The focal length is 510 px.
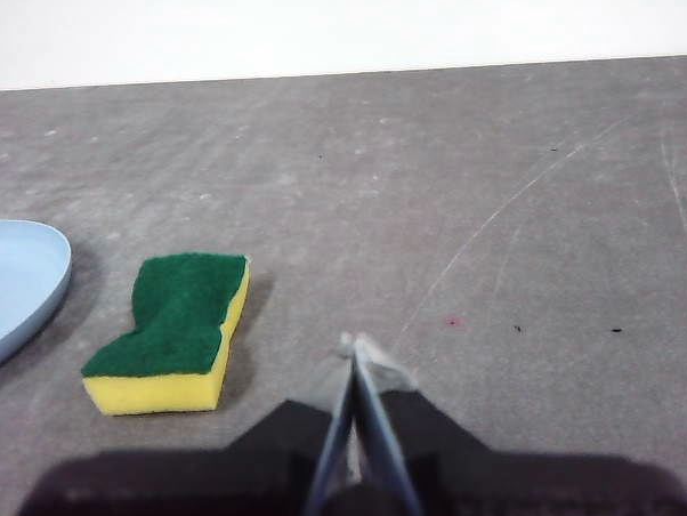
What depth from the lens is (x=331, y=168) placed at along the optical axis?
0.50 meters

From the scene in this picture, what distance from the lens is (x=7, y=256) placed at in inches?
15.90

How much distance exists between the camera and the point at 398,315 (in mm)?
317

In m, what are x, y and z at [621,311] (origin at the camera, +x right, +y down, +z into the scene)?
(0.163, 0.031, 0.300)

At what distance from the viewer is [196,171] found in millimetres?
525

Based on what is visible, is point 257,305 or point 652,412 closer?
point 652,412

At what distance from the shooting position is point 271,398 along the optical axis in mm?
275

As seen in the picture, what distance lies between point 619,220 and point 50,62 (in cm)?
85.0

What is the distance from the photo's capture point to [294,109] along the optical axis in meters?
0.65

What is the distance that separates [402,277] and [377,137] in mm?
250

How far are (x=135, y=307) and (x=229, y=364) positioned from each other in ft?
0.21

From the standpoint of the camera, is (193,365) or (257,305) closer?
(193,365)

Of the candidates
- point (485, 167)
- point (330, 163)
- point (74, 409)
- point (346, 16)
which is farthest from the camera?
point (346, 16)

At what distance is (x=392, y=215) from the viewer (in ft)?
1.36

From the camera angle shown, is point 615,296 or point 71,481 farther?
point 615,296

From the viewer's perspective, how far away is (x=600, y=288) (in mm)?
318

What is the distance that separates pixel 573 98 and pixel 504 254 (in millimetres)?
326

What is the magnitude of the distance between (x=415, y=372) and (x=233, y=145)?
0.38 metres

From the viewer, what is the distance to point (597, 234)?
0.36 meters

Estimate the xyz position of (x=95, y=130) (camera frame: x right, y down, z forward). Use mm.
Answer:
(-312, -160, 655)

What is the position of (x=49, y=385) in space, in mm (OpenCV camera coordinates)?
(-169, 73, 302)

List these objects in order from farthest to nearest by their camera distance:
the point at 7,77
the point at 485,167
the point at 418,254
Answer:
1. the point at 7,77
2. the point at 485,167
3. the point at 418,254

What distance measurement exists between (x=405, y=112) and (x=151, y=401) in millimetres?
453
